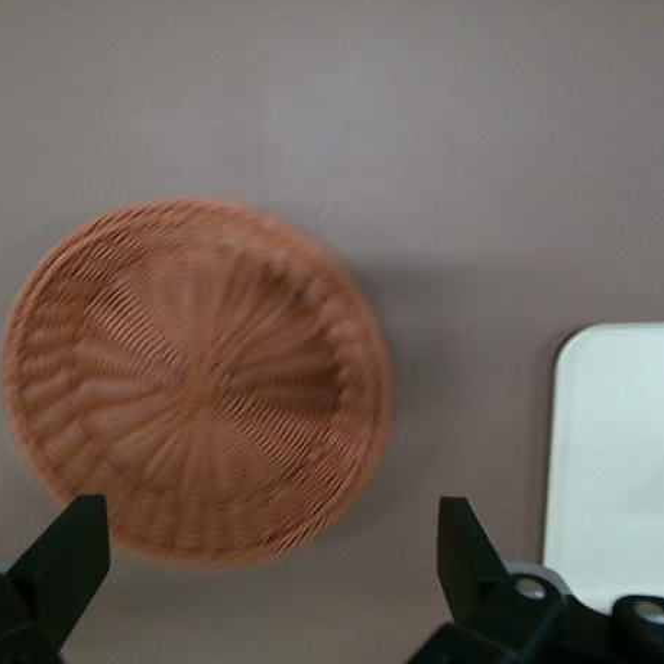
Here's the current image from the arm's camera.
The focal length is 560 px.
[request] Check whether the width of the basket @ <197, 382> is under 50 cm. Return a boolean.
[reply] True
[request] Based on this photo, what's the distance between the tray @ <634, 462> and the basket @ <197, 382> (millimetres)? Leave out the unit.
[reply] 379
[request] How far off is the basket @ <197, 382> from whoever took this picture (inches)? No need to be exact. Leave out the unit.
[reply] 18
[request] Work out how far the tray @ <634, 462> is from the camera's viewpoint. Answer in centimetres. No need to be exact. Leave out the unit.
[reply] 48
